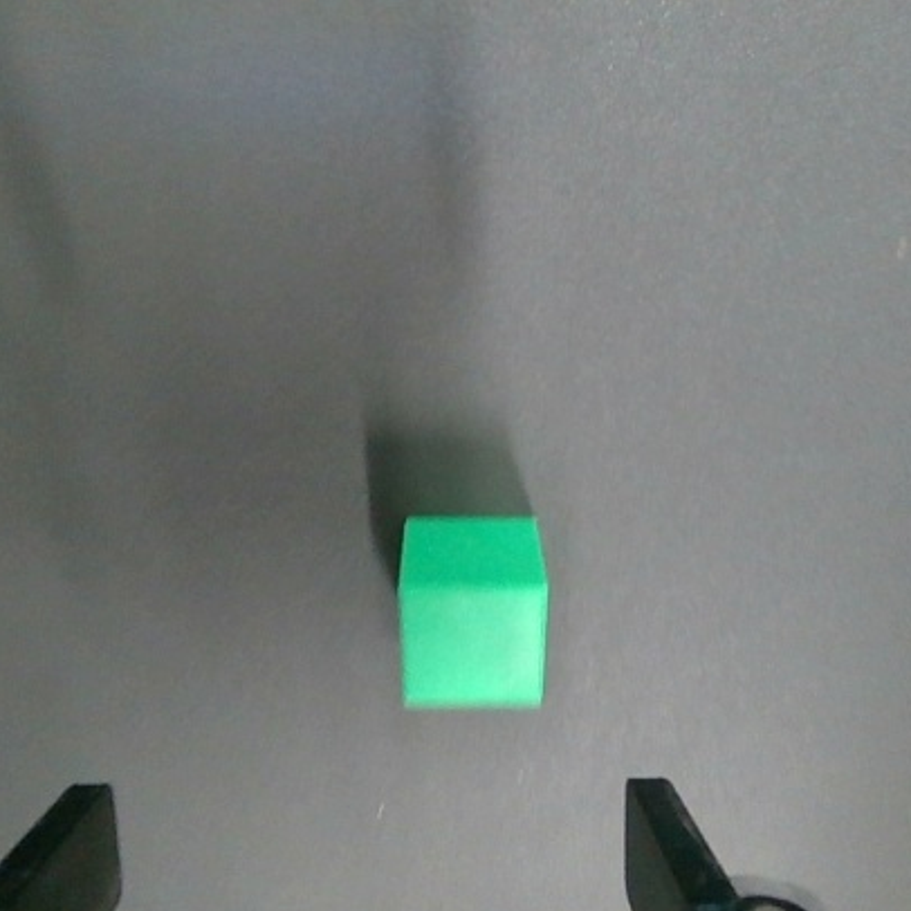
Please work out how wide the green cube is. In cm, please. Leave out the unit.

3.5

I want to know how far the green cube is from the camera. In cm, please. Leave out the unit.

20.7

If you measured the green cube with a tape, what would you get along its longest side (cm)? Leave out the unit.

5.0

